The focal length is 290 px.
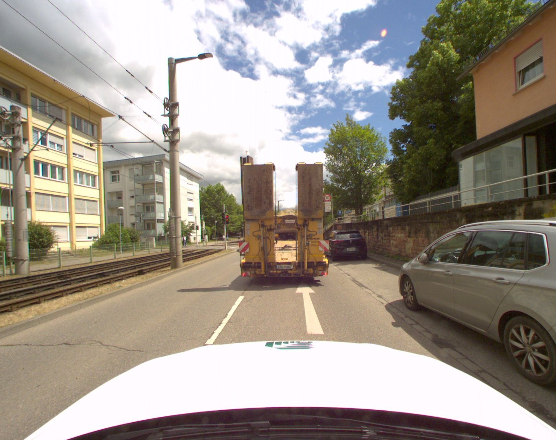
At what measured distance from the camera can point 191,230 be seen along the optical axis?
45569 mm

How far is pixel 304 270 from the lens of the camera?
8.11 meters

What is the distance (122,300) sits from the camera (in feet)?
22.1

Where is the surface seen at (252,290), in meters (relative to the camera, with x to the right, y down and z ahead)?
(-0.69, 1.88, 7.77)

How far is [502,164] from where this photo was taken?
10.5m

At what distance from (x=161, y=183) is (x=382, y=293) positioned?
4519 centimetres

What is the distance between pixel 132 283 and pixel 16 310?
2.77m

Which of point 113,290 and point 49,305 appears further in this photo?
point 113,290

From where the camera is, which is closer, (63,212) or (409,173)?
(409,173)

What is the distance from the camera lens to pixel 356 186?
23.8m

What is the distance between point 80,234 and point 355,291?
29556 mm

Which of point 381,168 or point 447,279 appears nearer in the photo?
point 447,279

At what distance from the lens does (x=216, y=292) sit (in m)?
7.39

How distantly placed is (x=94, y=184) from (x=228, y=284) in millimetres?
28344

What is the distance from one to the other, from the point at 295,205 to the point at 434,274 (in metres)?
4.57

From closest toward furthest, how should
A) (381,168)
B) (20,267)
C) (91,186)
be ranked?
(20,267)
(381,168)
(91,186)

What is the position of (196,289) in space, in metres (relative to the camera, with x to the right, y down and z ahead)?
(-2.18, 1.84, 7.78)

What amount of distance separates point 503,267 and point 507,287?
24 centimetres

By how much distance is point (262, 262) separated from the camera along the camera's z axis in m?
8.19

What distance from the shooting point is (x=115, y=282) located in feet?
33.7

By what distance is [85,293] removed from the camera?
8.06m

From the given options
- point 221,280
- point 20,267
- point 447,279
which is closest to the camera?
point 447,279

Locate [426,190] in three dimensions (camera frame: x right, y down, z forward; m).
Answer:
(8.43, -1.63, 16.30)
